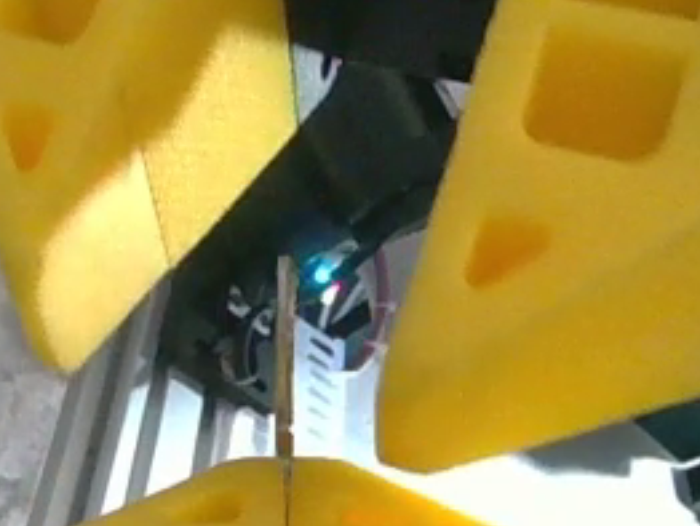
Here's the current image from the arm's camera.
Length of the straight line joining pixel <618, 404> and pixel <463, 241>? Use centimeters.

About 1.9 cm, straight-line.

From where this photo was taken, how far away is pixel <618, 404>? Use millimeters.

Around 85 mm.

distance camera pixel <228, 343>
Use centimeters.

Close to 49.6 cm.

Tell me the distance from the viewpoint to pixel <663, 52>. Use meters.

The camera is 0.079 m from pixel <663, 52>.

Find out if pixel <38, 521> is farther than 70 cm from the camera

no

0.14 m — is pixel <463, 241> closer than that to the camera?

yes

